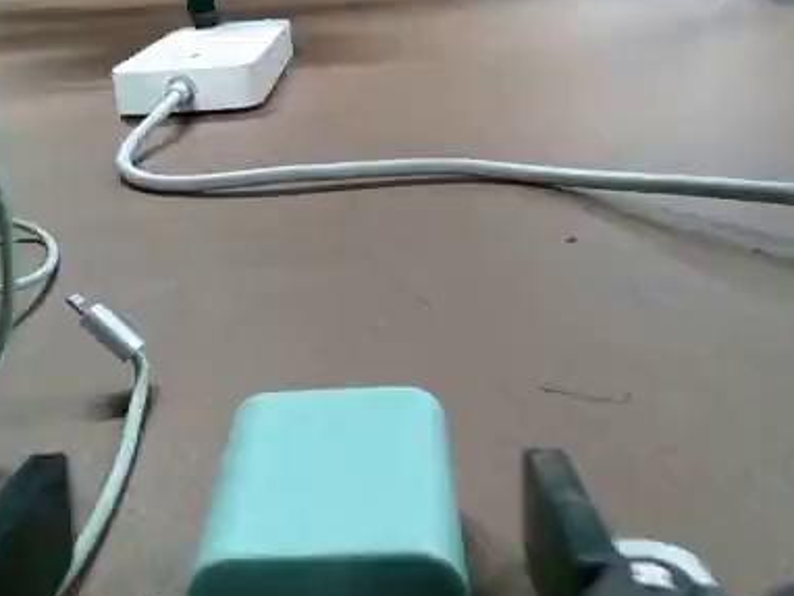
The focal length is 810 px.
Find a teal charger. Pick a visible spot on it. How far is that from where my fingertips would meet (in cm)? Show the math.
Where the fingertips would meet: at (303, 461), depth: about 15.6 cm
Teal charger: at (327, 495), depth: about 12.8 cm
Ahead = object depth - fingertip depth = 12.8 - 15.6 = -2.8 cm
Right of the fingertips: about 0.5 cm
Down from the fingertips: about -0.4 cm
Distance = sqrt(ahead^2 + right^2 + down^2) = sqrt((-2.8)^2 + 0.5^2 + (-0.4)^2) = 2.9 cm
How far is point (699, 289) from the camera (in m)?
0.232
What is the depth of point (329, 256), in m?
0.273
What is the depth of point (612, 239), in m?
0.268
